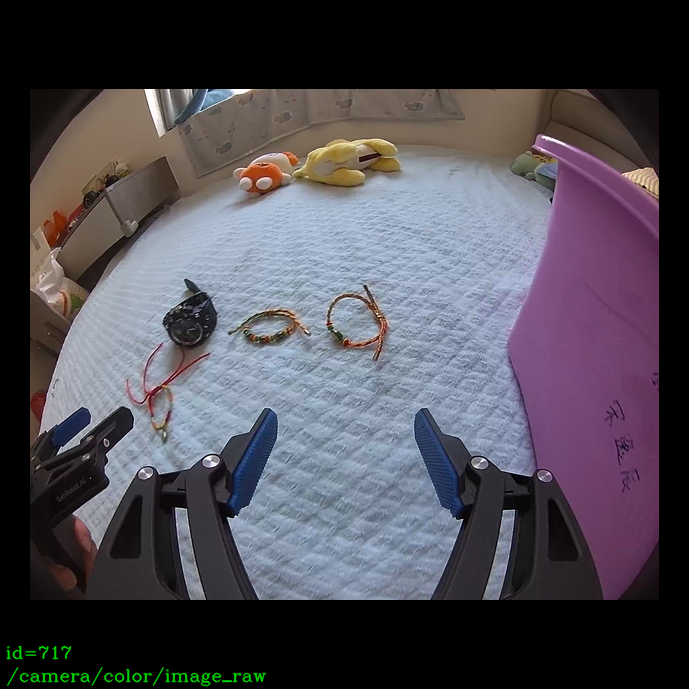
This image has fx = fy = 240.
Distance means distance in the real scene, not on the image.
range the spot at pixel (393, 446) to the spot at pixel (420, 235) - 11 inches
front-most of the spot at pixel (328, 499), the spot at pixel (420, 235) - the spot at pixel (328, 499)
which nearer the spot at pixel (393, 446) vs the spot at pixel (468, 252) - the spot at pixel (393, 446)
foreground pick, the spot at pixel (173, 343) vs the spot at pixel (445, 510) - the spot at pixel (445, 510)
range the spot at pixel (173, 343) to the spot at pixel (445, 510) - 13 inches
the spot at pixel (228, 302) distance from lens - 10 inches
